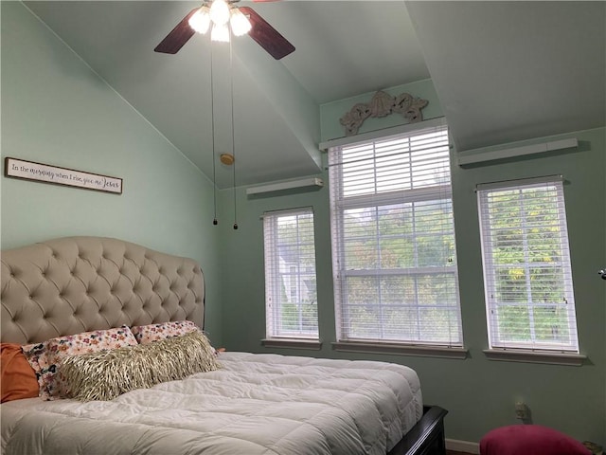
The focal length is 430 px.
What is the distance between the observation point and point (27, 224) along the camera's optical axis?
2.79m

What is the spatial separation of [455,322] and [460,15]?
7.02 ft

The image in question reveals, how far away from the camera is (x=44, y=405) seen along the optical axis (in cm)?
213

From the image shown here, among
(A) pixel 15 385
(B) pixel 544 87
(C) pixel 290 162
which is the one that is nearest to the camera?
(A) pixel 15 385

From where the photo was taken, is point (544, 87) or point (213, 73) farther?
point (213, 73)

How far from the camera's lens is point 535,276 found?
3.08 meters

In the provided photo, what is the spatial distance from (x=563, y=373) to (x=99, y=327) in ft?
10.4

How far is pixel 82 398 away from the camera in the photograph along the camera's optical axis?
218 centimetres

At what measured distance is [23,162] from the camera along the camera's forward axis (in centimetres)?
278

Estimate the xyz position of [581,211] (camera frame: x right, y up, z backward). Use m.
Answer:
(1.89, 0.11, -2.94)

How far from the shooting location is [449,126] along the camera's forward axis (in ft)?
10.4

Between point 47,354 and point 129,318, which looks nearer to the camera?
point 47,354

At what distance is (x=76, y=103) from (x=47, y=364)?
1.82 meters

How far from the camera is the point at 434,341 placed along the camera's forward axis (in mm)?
3410

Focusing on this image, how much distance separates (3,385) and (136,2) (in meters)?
2.37

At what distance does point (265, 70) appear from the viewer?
11.2 feet

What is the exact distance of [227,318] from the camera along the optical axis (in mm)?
4348

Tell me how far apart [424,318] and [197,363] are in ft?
5.85

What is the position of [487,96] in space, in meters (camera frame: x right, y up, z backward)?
(1.21, 0.86, -2.87)

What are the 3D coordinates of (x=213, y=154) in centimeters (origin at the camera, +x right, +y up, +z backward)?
(-83, 68, -402)

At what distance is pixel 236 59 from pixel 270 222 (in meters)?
1.60

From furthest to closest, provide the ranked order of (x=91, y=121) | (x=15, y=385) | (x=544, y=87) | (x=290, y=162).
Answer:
1. (x=290, y=162)
2. (x=91, y=121)
3. (x=544, y=87)
4. (x=15, y=385)

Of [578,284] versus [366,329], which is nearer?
[578,284]
